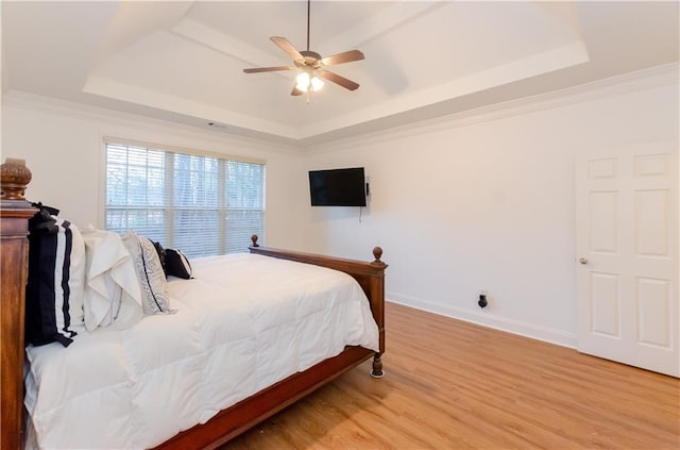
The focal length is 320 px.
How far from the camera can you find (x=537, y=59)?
9.56 ft

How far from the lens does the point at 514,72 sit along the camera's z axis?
9.99 ft

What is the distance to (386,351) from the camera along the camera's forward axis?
2.99m

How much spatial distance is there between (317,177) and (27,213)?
14.2ft

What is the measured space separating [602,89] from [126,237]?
409 cm

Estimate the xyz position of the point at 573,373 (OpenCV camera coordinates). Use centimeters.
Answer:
(193, 123, 261)

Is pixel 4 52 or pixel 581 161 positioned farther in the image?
pixel 581 161

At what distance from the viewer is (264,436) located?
1.86 metres

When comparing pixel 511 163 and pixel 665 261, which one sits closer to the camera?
pixel 665 261

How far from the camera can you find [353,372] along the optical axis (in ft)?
8.55

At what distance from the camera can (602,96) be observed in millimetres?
3000

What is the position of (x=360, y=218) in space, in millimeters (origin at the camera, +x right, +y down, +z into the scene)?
(334, -103, 5082)

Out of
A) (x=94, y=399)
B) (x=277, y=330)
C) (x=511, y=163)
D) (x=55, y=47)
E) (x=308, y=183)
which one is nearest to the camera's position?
(x=94, y=399)

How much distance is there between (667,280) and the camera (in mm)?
2621

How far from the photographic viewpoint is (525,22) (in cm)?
271

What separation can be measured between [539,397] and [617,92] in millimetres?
2798

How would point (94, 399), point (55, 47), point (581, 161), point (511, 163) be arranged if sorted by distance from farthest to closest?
1. point (511, 163)
2. point (581, 161)
3. point (55, 47)
4. point (94, 399)

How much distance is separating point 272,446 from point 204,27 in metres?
3.71

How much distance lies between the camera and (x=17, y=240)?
1079mm

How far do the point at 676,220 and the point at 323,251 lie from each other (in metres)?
4.38

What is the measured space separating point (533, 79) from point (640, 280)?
2023 millimetres

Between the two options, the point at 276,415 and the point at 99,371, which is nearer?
the point at 99,371

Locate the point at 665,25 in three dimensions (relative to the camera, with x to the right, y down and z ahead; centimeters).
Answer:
(221, -136, 214)
